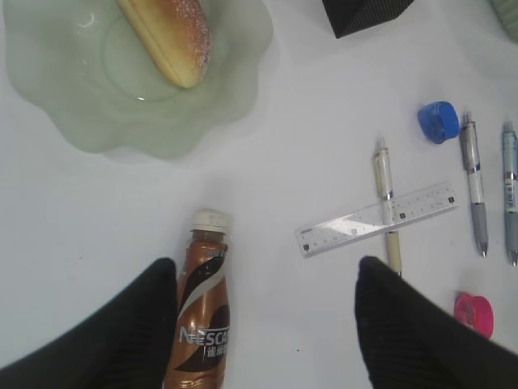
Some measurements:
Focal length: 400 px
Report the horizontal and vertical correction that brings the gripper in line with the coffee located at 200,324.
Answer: I'd say 5.2 cm left and 15.2 cm down.
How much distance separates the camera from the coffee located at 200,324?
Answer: Depth: 32.4 cm.
